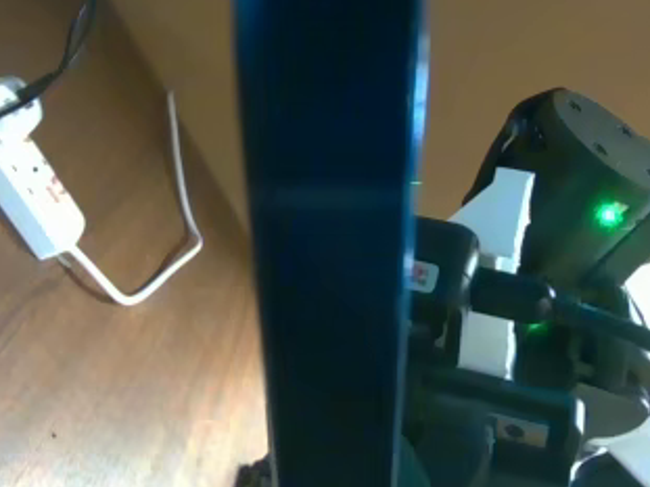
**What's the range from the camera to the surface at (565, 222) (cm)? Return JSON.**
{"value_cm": 24}

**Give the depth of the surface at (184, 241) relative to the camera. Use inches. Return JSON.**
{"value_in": 34}

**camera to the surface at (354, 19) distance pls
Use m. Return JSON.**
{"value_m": 0.04}

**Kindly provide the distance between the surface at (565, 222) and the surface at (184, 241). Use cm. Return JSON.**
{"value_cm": 66}

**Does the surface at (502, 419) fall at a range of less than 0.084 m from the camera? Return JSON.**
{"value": false}

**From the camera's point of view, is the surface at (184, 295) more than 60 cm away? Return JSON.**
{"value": true}

